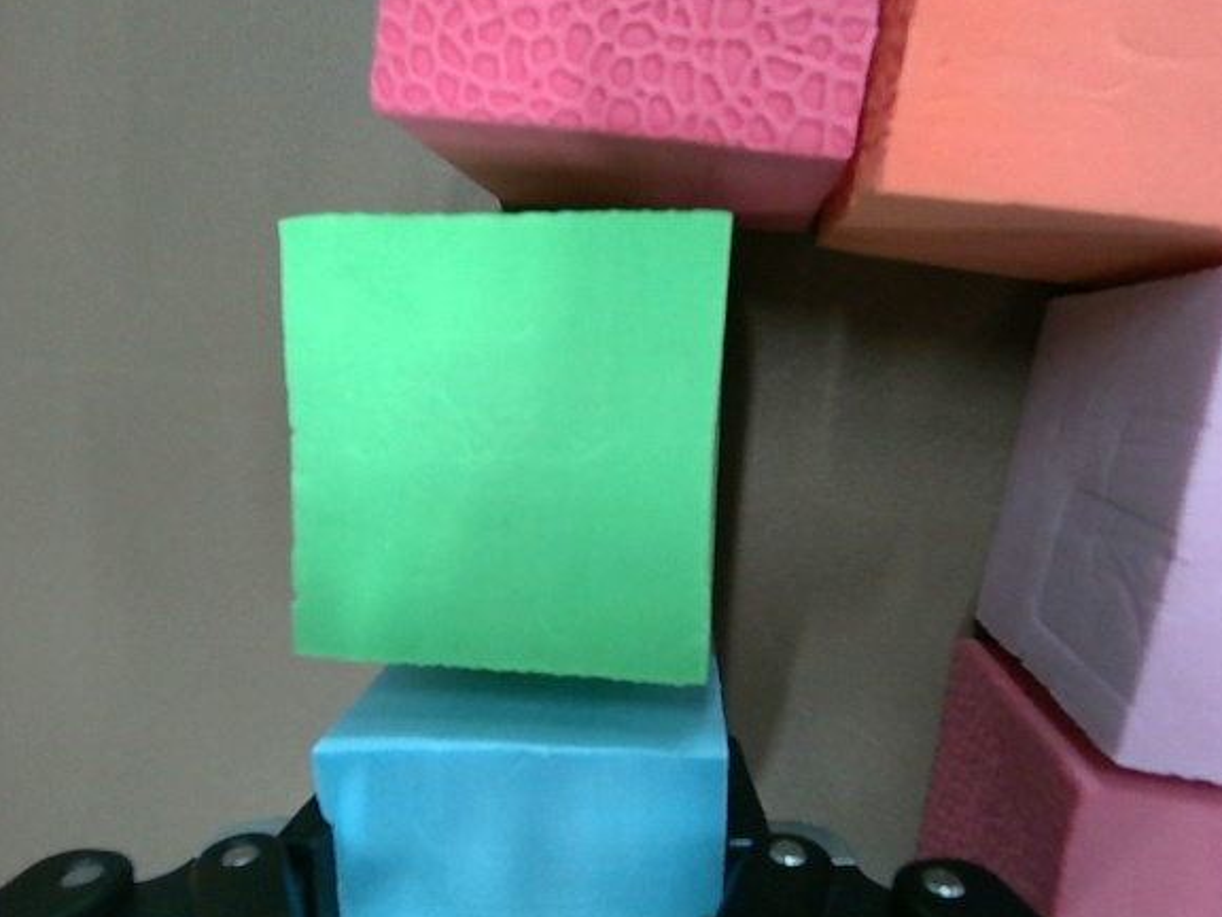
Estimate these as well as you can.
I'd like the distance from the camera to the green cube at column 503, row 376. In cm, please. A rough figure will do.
11cm
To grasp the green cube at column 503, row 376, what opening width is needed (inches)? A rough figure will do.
2in
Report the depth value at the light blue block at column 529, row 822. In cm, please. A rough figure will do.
12cm
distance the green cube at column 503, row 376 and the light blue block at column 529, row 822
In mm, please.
62mm
